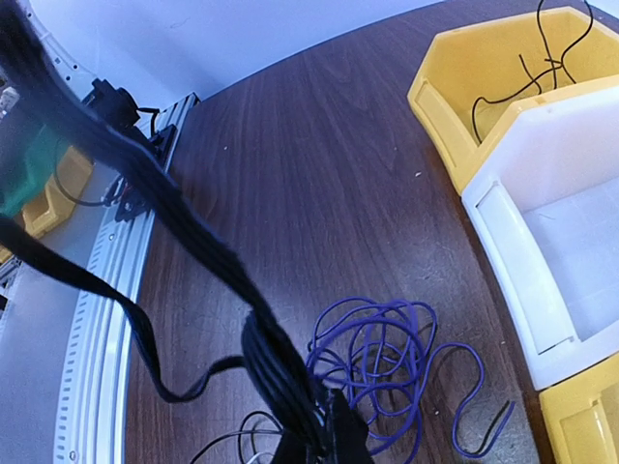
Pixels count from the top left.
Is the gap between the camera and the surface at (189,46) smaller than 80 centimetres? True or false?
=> true
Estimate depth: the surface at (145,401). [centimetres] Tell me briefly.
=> The surface at (145,401) appears at a camera distance of 22 centimetres.
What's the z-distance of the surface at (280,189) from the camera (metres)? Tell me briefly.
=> In camera coordinates, the surface at (280,189) has a depth of 0.30 metres.
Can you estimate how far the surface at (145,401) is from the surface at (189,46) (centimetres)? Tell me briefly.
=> Taking depth into account, the surface at (189,46) and the surface at (145,401) are 57 centimetres apart.
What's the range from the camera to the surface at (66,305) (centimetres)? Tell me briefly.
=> The distance between the lens and the surface at (66,305) is 35 centimetres.
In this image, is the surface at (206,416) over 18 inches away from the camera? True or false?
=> false
